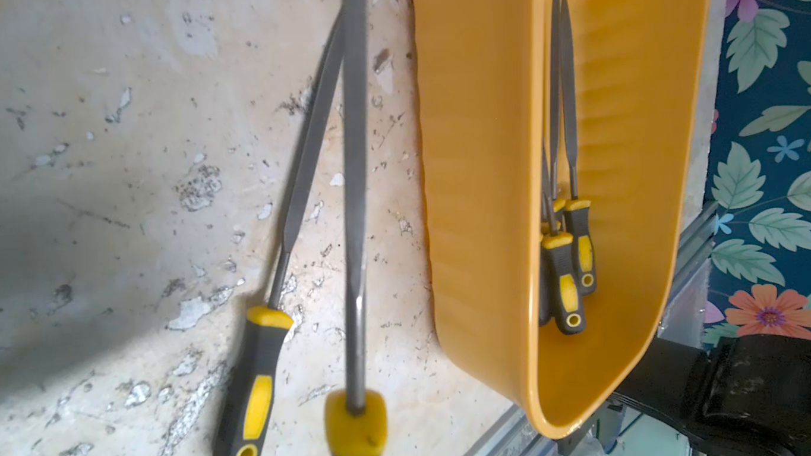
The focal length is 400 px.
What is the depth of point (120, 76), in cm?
11.6
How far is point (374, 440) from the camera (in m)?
0.07
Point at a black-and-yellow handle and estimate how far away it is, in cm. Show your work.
Position in the image: (238, 445)
Edge pixels: (228, 389), (273, 400)
Span in pixels = √((273 - 228)² + (400 - 389)²) = 46 px
Actual span ≈ 1.7 cm
Distance from the camera = focal length · actual span / span in pixels = 400 · 1.7 / 46 = 14.8 cm
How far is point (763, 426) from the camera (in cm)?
26.2
